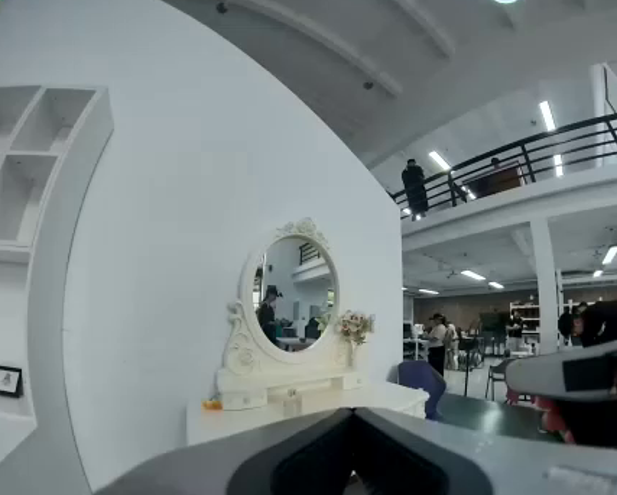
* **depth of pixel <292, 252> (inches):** 43.6
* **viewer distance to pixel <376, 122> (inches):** 160.2
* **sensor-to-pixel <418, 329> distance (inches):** 182.5
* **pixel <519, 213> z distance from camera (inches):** 82.0
